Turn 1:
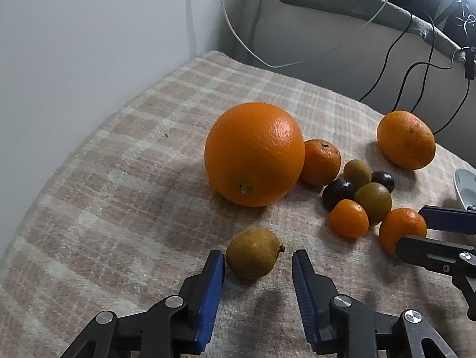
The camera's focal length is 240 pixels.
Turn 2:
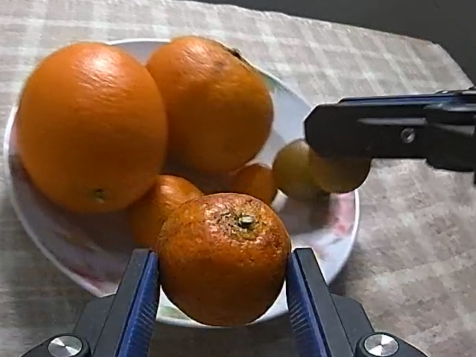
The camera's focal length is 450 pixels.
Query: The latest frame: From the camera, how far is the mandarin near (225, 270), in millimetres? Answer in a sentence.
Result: I'd estimate 108 mm.
